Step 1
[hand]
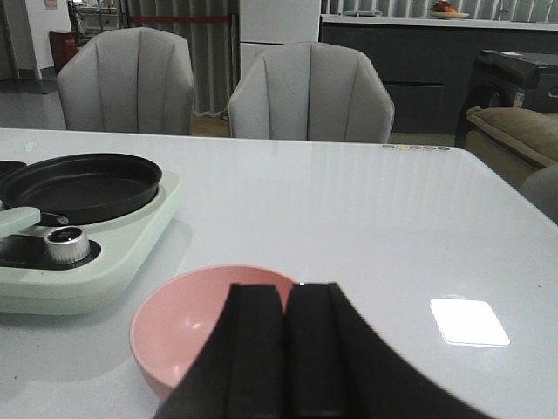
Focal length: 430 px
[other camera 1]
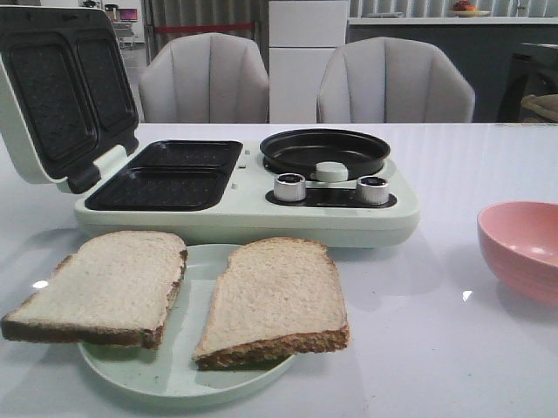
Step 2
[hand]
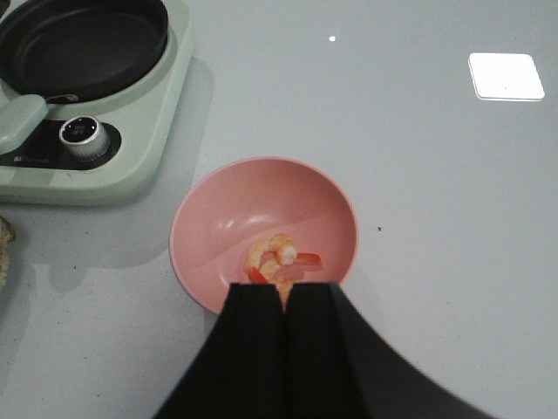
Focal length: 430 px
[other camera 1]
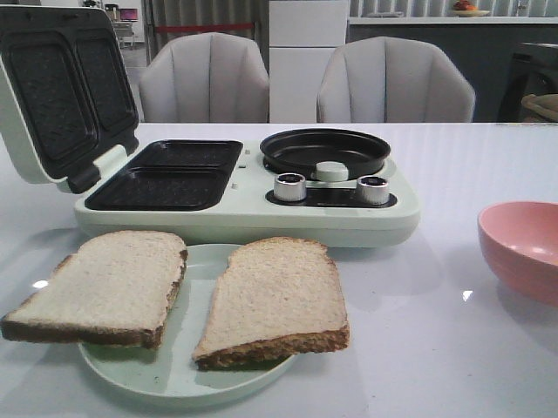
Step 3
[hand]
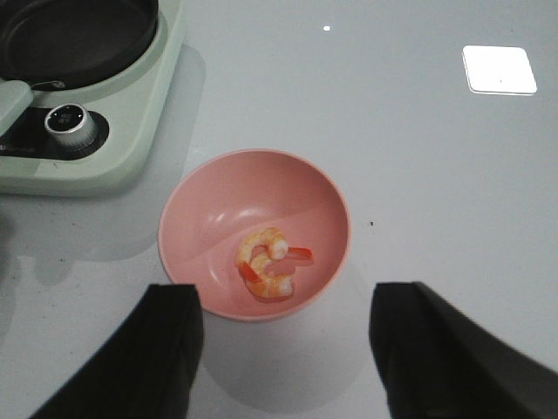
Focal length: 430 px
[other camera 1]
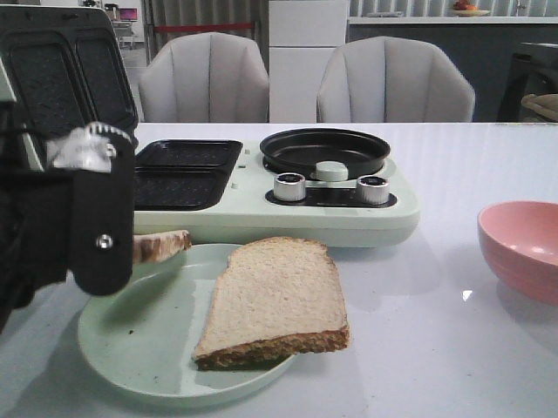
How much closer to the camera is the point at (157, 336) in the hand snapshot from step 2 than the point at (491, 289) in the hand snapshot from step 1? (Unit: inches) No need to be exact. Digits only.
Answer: 5
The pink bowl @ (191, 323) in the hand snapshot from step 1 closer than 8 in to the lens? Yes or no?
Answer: No
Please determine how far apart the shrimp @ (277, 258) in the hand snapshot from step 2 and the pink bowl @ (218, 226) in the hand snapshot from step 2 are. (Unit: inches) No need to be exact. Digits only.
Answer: 2
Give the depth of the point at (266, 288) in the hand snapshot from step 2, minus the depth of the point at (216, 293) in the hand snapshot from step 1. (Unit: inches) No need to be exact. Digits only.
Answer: -10
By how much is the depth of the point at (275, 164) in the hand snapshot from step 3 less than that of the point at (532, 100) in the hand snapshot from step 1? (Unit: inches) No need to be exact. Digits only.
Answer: 54
